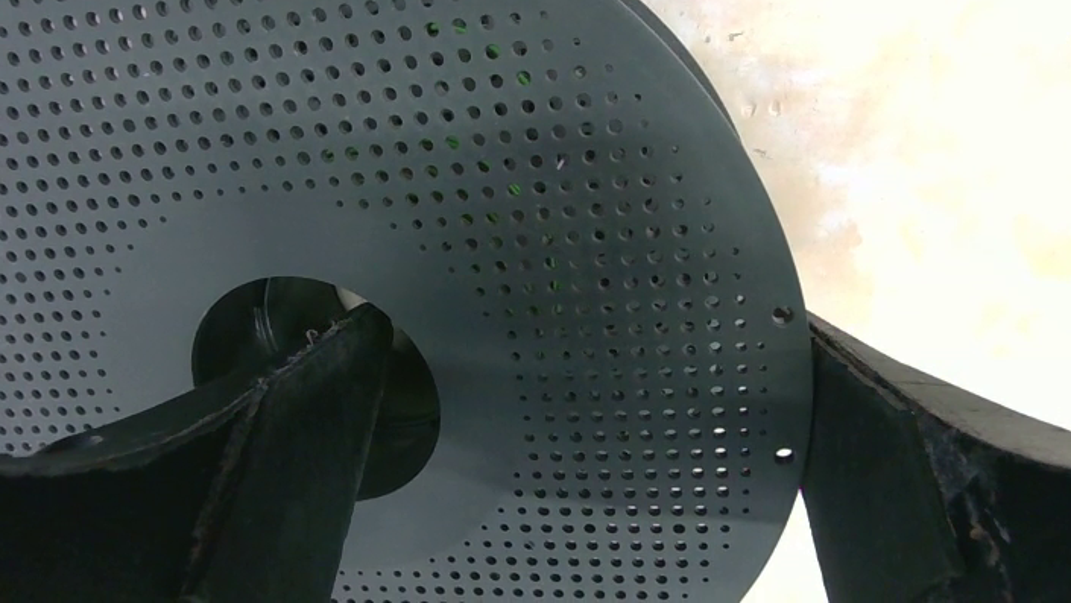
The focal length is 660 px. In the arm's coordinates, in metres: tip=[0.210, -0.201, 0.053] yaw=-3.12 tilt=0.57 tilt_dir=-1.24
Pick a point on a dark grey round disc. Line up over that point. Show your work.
Dark grey round disc: at (379, 148)
Spot straight below the gripper: (578, 323)
Error right in the picture ≈ -0.028 m
Error up in the picture ≈ 0.045 m
Picture right, in the arm's axes = (cos(yaw), sin(yaw)) = (cos(-3.12), sin(-3.12)) = (-1.000, -0.022)
Picture up, in the arm's axes = (-sin(yaw), cos(yaw)) = (0.022, -1.000)
Move = error right × picture right + error up × picture up = -0.028 × (-1.000, -0.022) + 0.045 × (0.022, -1.000) = (0.029, -0.044) m
Goal = tip + move = (0.210, -0.201) + (0.029, -0.044) = (0.239, -0.245) m
Length of the move = √(0.029² + (-0.044)²) = 0.053 m
Lined up to begin with (within 0.02 m)? 0.053 ≥ 0.02, so no
